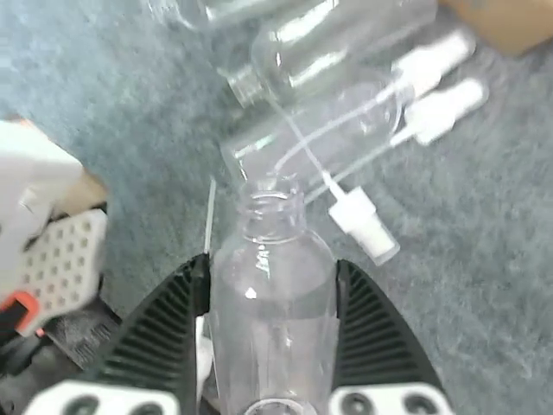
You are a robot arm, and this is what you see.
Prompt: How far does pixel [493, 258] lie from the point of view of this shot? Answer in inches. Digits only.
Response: 9.1

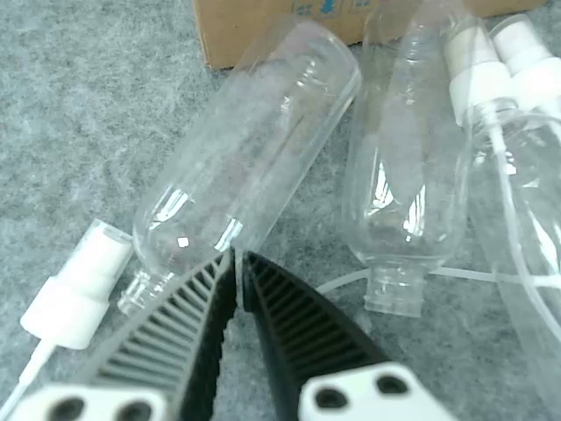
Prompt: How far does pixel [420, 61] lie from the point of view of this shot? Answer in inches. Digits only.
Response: 6.1

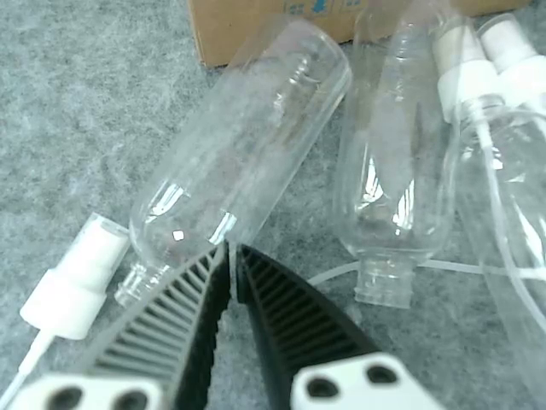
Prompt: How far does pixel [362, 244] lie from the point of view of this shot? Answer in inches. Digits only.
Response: 5.8

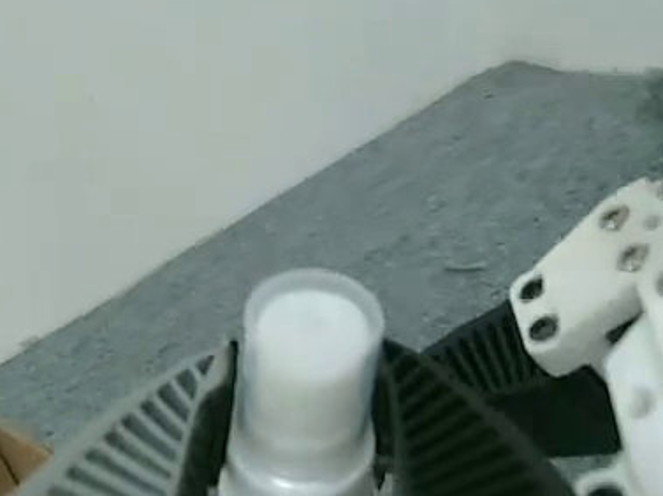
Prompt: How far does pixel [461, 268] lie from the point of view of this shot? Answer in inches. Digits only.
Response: 19.4

